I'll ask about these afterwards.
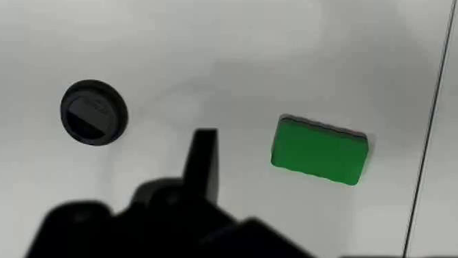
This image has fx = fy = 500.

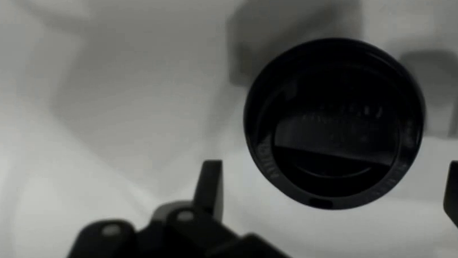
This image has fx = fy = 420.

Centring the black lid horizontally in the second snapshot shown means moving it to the left.
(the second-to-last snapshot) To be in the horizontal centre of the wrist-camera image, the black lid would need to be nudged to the right.
